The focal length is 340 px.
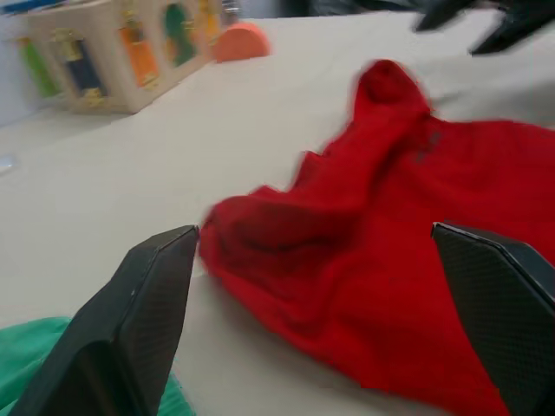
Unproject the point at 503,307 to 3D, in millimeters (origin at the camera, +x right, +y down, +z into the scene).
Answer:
(47, 21, 69)

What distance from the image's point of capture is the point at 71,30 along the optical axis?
0.428 meters

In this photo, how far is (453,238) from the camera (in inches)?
3.51

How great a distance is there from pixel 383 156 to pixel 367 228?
6.2 cm

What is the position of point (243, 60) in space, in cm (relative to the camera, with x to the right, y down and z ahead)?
(-6.2, -26.6, 61.6)

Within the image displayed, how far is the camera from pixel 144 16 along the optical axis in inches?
17.48

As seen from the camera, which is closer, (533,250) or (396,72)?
(533,250)

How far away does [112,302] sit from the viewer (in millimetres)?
61

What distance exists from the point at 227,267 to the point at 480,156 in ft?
0.675

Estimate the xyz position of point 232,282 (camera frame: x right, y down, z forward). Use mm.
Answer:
(-22, 38, 169)

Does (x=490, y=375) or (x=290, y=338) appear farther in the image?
(x=290, y=338)

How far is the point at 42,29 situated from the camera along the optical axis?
0.442m

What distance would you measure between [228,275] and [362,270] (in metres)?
0.066

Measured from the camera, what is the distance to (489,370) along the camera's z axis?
0.243 ft

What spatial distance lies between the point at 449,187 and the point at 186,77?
19.15 inches

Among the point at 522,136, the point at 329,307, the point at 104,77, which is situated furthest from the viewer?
the point at 104,77

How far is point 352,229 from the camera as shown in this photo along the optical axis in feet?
0.613

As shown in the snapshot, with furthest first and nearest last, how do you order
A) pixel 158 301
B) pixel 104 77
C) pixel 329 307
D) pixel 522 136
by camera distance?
1. pixel 104 77
2. pixel 522 136
3. pixel 329 307
4. pixel 158 301

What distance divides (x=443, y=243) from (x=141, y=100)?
49.6cm

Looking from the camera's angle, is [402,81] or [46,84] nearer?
[402,81]

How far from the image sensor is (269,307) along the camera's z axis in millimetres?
158

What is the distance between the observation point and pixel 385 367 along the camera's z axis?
14.5 centimetres

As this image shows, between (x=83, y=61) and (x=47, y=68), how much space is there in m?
0.076
